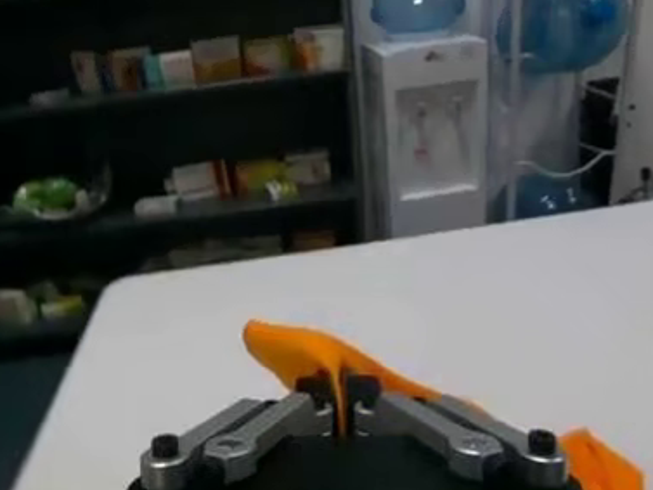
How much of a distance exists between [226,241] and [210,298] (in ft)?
4.690

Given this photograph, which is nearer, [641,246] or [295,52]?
[641,246]

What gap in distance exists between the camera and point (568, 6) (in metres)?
1.514

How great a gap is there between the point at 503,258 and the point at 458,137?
3.695ft

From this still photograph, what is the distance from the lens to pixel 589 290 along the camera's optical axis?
1.819 ft

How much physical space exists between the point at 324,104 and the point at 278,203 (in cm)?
42.0

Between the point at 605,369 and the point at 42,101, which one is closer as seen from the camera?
the point at 605,369

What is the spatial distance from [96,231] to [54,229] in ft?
0.457

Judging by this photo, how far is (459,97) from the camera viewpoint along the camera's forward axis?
1.628 meters

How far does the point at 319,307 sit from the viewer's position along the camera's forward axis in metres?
0.579

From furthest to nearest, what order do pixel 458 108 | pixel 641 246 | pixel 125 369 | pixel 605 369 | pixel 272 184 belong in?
1. pixel 272 184
2. pixel 458 108
3. pixel 641 246
4. pixel 125 369
5. pixel 605 369

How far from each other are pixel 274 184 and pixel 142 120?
0.502 metres

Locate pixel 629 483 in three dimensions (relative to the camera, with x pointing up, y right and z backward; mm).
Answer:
(-144, 183, -345)

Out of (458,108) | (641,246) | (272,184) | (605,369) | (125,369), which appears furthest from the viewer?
(272,184)

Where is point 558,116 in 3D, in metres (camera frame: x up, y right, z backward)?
(0.459, 0.832, -2.065)

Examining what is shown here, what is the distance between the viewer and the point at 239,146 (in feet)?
6.462

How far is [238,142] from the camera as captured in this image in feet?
6.450

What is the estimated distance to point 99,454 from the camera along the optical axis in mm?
423

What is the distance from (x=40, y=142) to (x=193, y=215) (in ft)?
2.031

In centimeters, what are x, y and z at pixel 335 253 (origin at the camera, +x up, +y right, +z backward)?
(-1.0, 1.0, -68.4)

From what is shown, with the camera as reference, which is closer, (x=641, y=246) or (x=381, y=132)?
(x=641, y=246)

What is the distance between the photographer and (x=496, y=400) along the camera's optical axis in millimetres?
433

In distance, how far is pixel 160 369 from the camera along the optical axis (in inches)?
20.16
